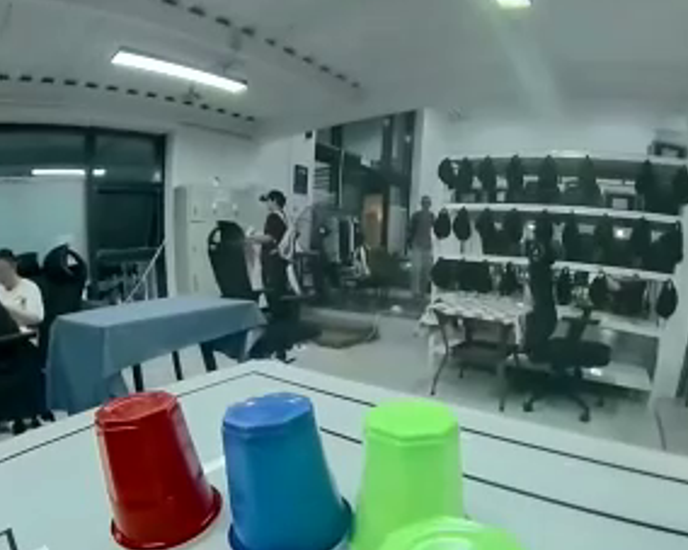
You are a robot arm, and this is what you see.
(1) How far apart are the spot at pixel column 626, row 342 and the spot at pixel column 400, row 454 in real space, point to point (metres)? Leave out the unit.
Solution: 3.363
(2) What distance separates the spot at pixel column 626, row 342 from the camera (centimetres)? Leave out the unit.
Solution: 250.4
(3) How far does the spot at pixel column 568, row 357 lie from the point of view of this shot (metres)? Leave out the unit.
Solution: 2.054
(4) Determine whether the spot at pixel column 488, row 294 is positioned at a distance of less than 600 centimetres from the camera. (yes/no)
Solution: Yes
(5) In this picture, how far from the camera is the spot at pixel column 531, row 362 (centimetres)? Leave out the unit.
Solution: 226.6
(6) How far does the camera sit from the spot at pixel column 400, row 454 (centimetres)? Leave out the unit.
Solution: 15.0
